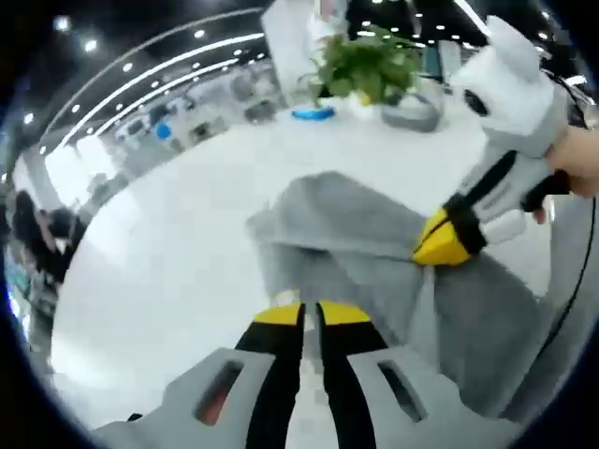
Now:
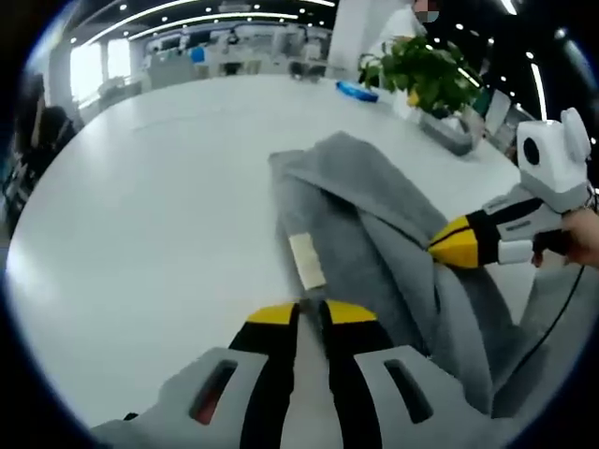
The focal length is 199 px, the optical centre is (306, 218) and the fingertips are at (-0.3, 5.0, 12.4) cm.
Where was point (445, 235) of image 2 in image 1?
[425, 237]
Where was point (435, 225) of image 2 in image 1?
[414, 230]
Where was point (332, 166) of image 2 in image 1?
[294, 219]
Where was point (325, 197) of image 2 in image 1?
[299, 251]
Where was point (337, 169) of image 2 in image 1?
[299, 220]
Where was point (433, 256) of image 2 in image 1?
[419, 263]
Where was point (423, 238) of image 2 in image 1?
[403, 251]
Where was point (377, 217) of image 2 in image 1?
[350, 251]
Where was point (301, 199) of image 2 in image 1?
[278, 259]
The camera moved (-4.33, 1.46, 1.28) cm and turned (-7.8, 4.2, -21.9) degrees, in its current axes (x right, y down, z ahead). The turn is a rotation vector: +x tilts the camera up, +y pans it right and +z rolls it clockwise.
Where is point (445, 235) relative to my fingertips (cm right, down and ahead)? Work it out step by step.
In image 1: (425, 237)
Lens distortion: too large to triangulate
Depth: about 14.3 cm
Right of the camera: about 12.2 cm
Down from the camera: about 1.5 cm
Offset = (right, down, depth) - fingertips = (12.2, 1.5, 14.3) - (-0.3, 5.0, 12.4) = (12.5, -3.5, 1.9) cm
Between the fingers? no
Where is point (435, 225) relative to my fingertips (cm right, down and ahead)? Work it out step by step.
In image 1: (414, 230)
Lens distortion: too large to triangulate
Depth: about 17.7 cm
Right of the camera: about 13.5 cm
Down from the camera: about 0.8 cm
Offset = (right, down, depth) - fingertips = (13.5, 0.8, 17.7) - (-0.3, 5.0, 12.4) = (13.8, -4.2, 5.3) cm
Between the fingers? no
